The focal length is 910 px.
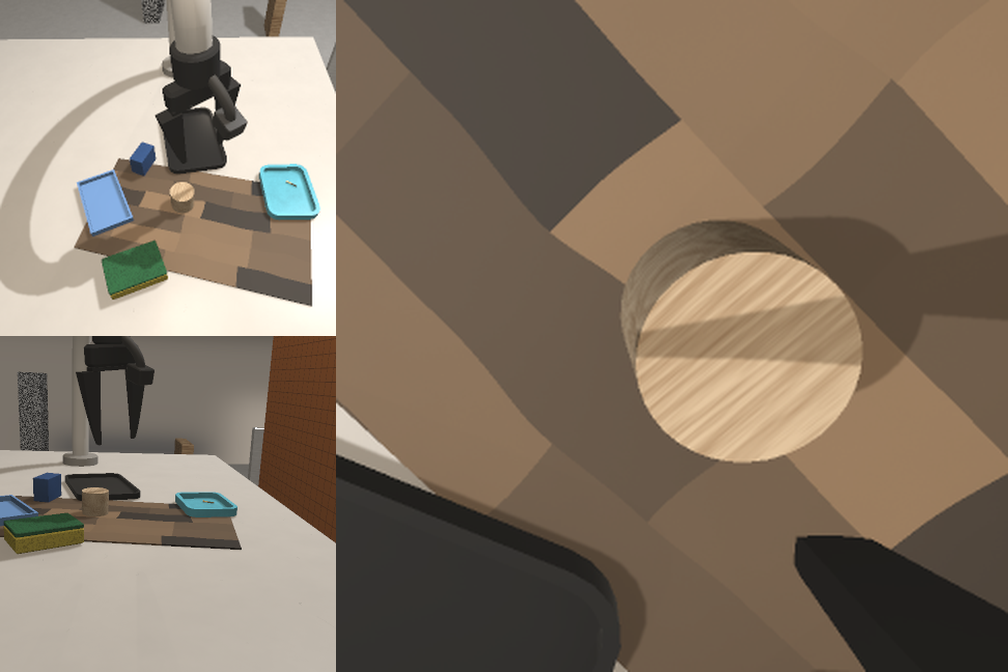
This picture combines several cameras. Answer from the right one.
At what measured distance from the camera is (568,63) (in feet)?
0.660

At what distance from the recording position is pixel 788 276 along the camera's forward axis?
0.182 m

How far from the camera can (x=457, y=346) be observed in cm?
21.6

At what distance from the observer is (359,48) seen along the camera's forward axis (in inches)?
7.62

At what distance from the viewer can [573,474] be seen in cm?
22.9

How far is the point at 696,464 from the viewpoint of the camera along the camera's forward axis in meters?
0.233

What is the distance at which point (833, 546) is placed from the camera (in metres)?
0.109

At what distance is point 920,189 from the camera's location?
0.723 feet
